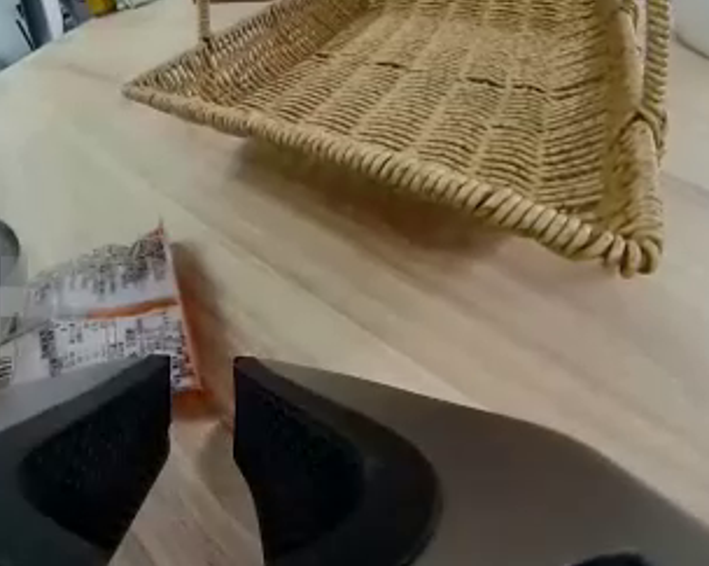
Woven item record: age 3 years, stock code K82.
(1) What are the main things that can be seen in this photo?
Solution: A woven basket, a printed packet, a pale wooden surface and dark gripper jaws
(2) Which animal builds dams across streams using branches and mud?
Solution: The beaver
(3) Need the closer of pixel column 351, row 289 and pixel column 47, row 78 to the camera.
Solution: pixel column 351, row 289
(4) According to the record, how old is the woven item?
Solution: 3 years
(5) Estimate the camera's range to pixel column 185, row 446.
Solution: 4.3 inches
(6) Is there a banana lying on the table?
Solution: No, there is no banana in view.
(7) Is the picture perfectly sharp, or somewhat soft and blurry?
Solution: Somewhat soft and blurry
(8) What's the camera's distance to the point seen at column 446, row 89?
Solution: 7.1 inches
